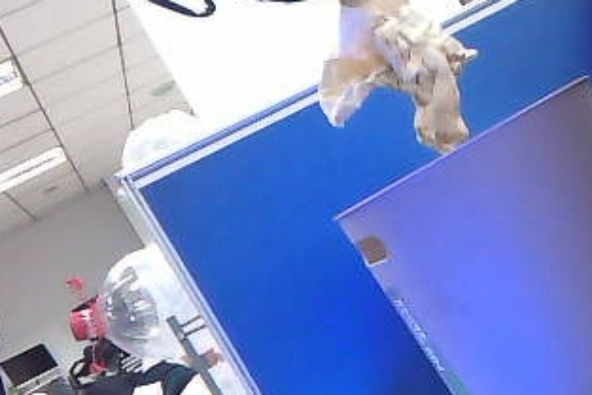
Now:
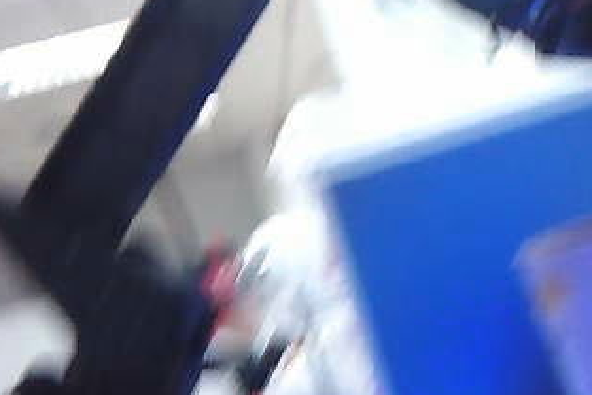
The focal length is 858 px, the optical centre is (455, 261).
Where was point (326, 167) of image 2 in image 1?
[133, 170]
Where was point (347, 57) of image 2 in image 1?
[170, 70]
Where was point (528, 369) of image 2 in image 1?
[395, 336]
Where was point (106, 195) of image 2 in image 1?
out of view
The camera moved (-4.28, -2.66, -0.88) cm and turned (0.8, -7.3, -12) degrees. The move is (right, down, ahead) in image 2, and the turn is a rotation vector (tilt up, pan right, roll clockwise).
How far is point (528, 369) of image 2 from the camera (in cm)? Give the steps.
In image 1: (395, 336)
Lens distortion: small
With the camera's turn undone = (395, 336) rotated by (-0.8, 7.3, 12) degrees = (488, 345)
Parallax in x = 488 - 528 = -40 px
Pixels from centre = 488 - 455 = 33 px
Depth = (focal length × move right - pixels from centre × move ahead) / parallax = (858 × (-4.28) - 33 × (-0.88)) / (-40) = (-3672.24 - (-29.04)) / (-40) = -3643.2 / (-40) = 91.1 cm
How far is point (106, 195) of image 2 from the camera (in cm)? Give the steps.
In image 1: out of view, so can't triangulate
Depth ≈ 47.1 cm
